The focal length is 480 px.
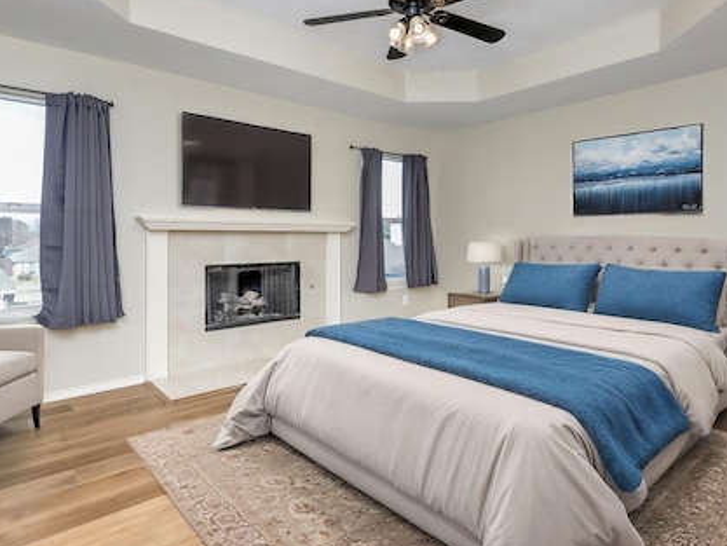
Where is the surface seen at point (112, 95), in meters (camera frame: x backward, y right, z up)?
(-3.79, -1.90, 1.37)

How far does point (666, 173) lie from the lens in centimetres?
386

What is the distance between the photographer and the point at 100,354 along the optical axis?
387 cm

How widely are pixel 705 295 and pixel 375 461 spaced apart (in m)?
2.54

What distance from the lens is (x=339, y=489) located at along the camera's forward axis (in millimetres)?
2324

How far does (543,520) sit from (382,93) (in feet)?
12.5

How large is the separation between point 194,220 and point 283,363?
197 centimetres

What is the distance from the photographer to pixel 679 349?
242cm

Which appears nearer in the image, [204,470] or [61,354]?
[204,470]

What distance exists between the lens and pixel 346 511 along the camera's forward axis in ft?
7.01

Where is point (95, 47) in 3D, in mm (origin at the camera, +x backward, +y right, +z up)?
(-3528, -1904, 1621)

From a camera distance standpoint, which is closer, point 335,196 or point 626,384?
point 626,384

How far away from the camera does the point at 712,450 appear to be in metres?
2.51

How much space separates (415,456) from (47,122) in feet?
11.0

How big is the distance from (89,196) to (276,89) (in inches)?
68.9

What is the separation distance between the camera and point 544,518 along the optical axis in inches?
57.2

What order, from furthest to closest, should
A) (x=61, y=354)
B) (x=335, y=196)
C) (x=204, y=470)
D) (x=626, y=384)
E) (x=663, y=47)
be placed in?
(x=335, y=196), (x=61, y=354), (x=663, y=47), (x=204, y=470), (x=626, y=384)

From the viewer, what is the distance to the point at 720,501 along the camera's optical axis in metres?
2.05

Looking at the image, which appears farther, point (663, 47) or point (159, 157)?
point (159, 157)

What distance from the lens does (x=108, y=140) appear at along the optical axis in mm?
3738

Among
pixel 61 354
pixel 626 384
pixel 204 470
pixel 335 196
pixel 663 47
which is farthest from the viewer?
pixel 335 196

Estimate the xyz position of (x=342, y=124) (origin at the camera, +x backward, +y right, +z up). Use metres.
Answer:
(-5.09, -0.21, 1.59)

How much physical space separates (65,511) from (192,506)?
1.75 feet
